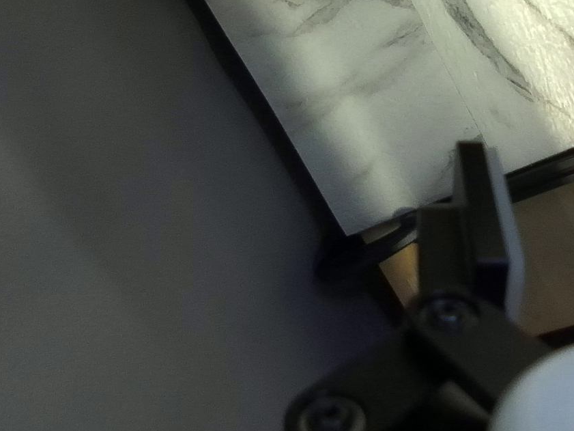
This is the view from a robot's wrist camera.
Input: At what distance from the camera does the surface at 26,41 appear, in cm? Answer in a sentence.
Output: The surface at 26,41 is at a depth of 50.2 cm.
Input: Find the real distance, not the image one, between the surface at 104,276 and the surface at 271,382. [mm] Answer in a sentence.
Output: From the surface at 104,276 to the surface at 271,382 it is 164 mm.
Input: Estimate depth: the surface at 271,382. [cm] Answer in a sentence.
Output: The surface at 271,382 has a depth from the camera of 58.2 cm.
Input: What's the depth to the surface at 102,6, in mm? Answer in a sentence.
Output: Along the camera's viewing axis, the surface at 102,6 is 568 mm out.
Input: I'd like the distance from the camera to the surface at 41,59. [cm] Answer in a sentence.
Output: The distance between the lens and the surface at 41,59 is 50.8 cm.
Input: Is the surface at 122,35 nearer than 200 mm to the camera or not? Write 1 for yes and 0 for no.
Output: 0
